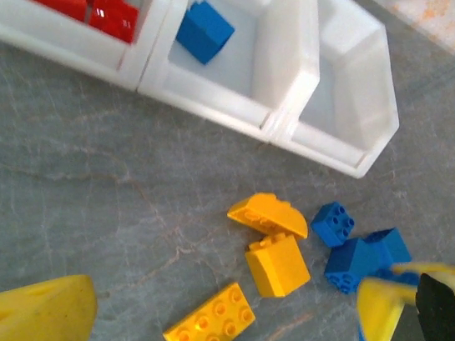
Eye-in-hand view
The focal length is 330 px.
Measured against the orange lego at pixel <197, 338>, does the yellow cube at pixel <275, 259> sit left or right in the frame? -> right
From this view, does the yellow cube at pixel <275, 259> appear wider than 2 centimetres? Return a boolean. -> true
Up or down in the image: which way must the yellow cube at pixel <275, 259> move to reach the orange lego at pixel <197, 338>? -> down
